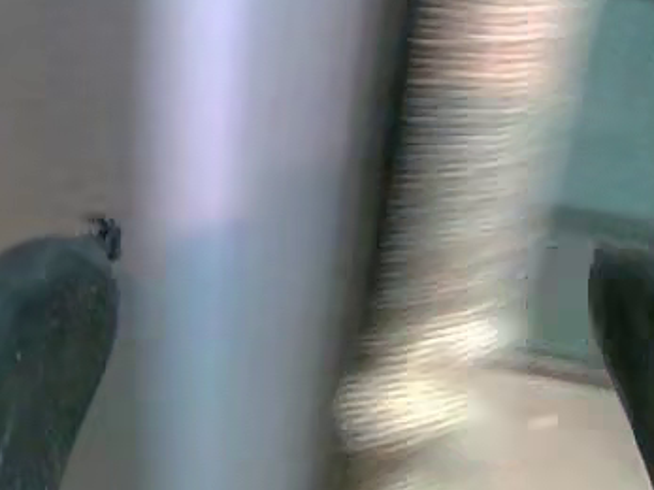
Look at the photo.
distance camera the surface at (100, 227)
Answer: Close to 11.8 centimetres.
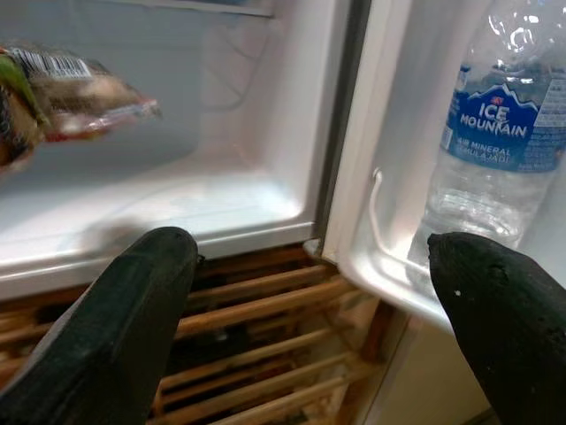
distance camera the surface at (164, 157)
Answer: Close to 47.3 centimetres.
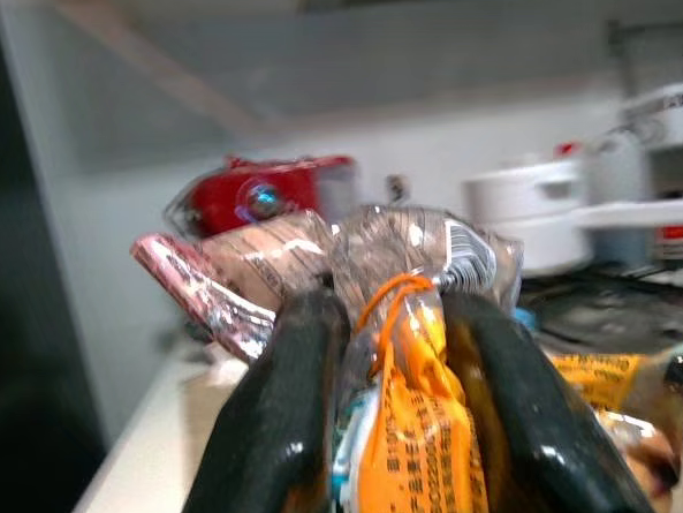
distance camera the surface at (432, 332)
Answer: Close to 8.7 centimetres.
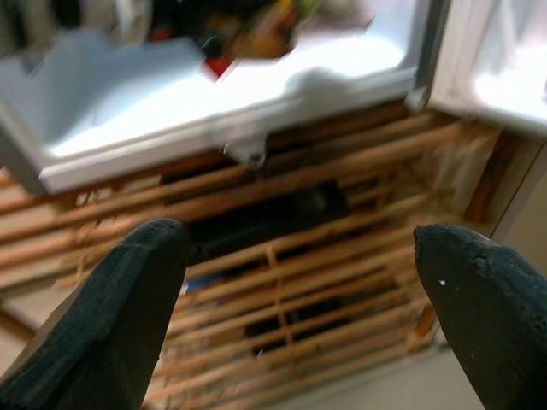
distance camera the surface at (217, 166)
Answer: Close to 32.0 centimetres.
